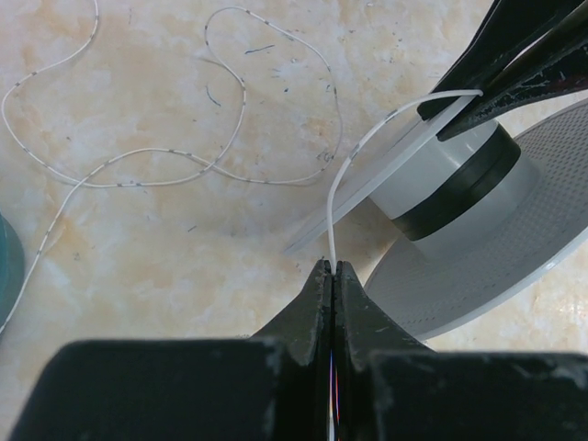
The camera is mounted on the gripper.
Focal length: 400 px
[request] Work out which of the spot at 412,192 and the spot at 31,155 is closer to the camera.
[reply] the spot at 412,192
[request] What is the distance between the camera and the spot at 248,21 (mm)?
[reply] about 324 millimetres
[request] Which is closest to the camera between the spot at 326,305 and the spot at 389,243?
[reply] the spot at 326,305
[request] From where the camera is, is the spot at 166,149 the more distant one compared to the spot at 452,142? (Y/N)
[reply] Y
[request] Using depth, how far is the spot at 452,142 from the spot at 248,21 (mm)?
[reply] about 220 millimetres
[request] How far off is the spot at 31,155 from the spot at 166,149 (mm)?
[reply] about 94 millimetres
